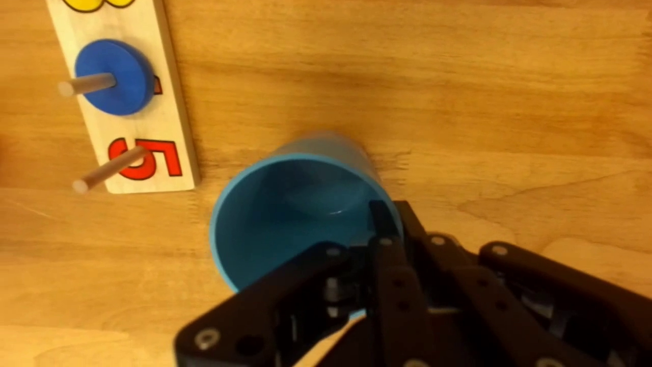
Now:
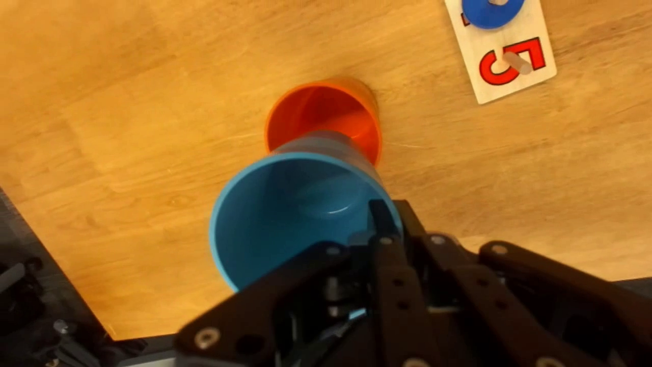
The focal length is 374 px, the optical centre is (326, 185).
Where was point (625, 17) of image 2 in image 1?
[273, 151]
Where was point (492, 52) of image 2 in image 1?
[122, 140]
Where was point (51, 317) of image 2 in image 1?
out of view
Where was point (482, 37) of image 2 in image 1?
[110, 118]
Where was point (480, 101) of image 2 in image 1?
[110, 190]
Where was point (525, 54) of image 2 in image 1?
[160, 155]
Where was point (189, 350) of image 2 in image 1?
on the gripper
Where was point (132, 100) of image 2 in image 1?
out of view
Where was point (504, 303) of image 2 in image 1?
on the gripper
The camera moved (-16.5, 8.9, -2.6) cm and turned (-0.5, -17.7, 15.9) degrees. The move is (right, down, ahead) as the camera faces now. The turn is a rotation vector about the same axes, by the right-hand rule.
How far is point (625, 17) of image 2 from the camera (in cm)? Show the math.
Match in image 1: (273, 151)
Lens distortion: small
Corrected for the turn = (273, 151) rotated by (0.5, 17.7, -15.9) degrees = (380, 147)
Disparity in x = 380 - 625 = -245 px
Pixels from centre = 380 - 326 = 54 px
Depth = (focal length * move right - pixels from centre * move ahead) / disparity = (374 * (-16.5) - 54 * (-2.6)) / (-245) = (-6171 - (-140.4)) / (-245) = -6030.6 / (-245) = 24.6 cm
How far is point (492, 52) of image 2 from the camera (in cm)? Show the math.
Match in image 1: (122, 140)
Lens distortion: small
Corrected for the turn = (122, 140) rotated by (0.5, 17.7, -15.9) degrees = (248, 178)
Disparity in x = 248 - 492 = -244 px
Pixels from centre = 248 - 326 = -78 px
Depth = (focal length * move right - pixels from centre * move ahead) / disparity = (374 * (-16.5) - (-78) * (-2.6)) / (-244) = (-6171 - 202.8) / (-244) = -6373.8 / (-244) = 26.1 cm
